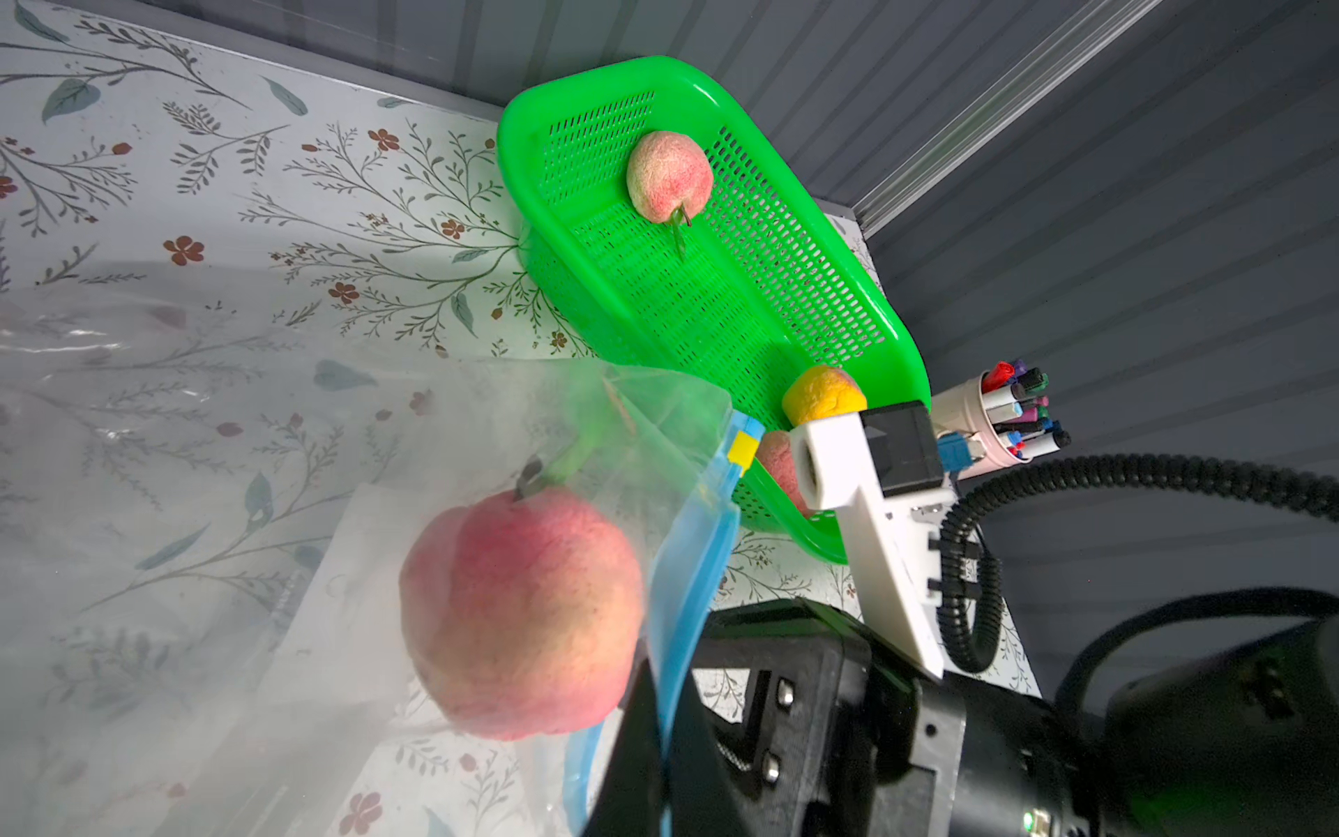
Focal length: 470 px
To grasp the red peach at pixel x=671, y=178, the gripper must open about 7 cm.
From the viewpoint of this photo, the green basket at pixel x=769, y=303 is 49 cm away.
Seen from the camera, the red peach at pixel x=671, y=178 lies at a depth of 39 cm.
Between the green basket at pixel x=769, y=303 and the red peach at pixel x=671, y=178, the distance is 16 cm.
